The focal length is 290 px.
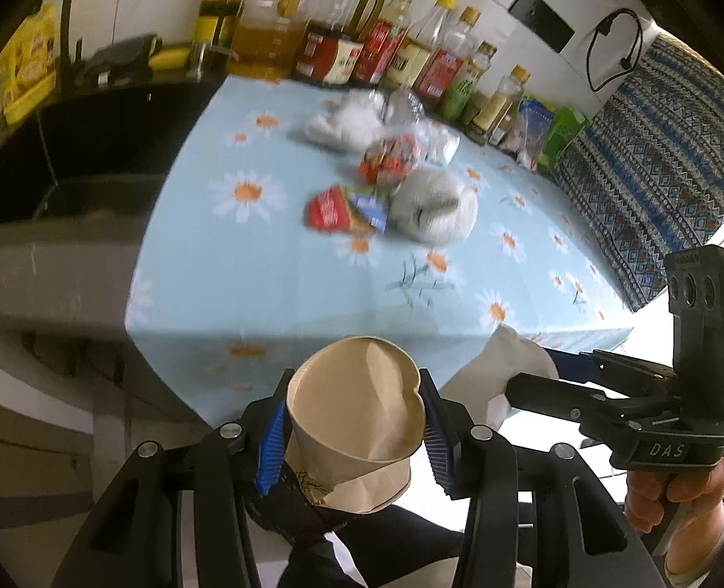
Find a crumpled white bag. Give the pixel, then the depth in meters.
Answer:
(433, 206), 0.210 meters

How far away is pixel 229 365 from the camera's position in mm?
205

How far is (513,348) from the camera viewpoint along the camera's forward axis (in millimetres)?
145

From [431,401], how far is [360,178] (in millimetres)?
243

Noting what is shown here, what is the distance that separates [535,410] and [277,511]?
46.6cm

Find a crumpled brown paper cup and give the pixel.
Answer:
[357,414]

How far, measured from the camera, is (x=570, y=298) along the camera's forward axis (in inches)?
13.44

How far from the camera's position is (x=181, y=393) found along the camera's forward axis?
252 mm

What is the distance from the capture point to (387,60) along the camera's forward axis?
0.390m

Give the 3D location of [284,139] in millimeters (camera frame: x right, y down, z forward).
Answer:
(-82, -166, 274)

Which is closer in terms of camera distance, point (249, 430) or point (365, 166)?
point (249, 430)

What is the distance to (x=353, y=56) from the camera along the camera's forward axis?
351 mm

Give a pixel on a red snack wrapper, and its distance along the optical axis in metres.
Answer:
[343, 213], 0.220 metres

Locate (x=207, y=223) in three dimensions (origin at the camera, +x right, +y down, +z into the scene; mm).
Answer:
(-112, -52, 188)

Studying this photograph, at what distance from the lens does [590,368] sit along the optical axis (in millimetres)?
148

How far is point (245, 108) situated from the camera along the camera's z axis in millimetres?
288

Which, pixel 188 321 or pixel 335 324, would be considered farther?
pixel 335 324

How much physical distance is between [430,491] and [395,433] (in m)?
1.176

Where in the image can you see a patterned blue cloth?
(650, 154)

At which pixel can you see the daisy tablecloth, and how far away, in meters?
(272, 263), 0.193 meters

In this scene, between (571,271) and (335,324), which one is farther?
(571,271)

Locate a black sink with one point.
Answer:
(74, 144)

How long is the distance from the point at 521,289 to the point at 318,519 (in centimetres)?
47.8
